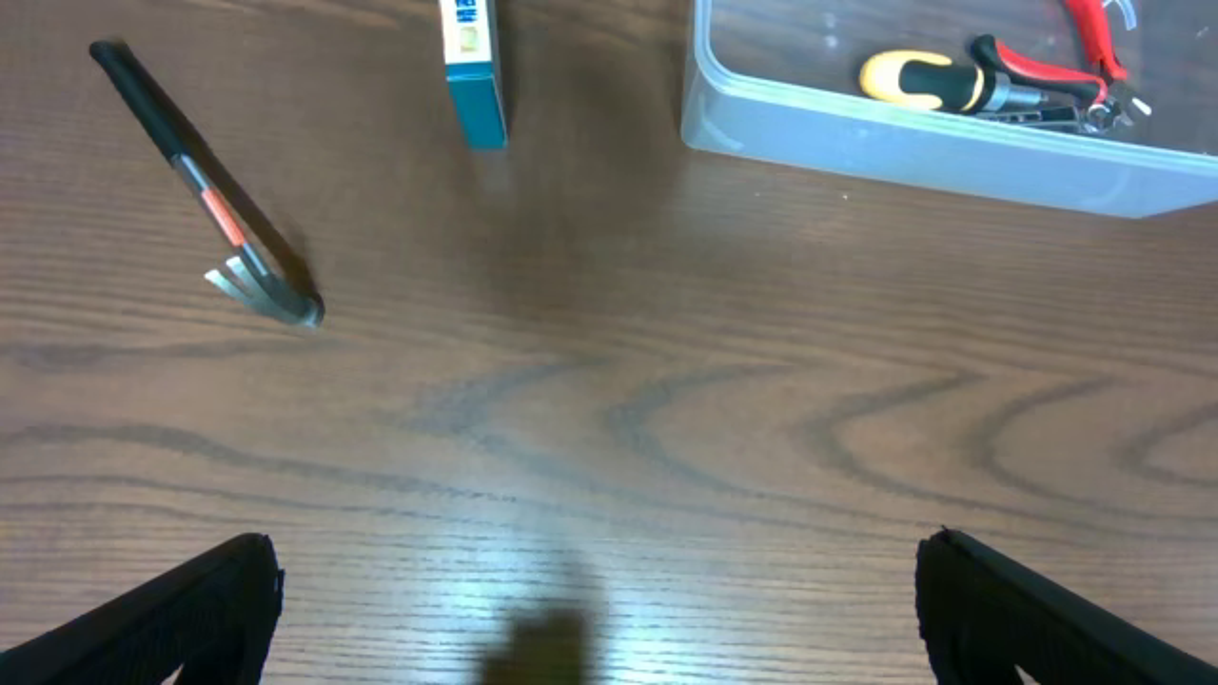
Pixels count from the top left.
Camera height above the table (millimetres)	340
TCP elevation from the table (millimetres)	242
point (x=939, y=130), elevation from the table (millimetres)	89
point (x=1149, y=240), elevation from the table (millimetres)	0
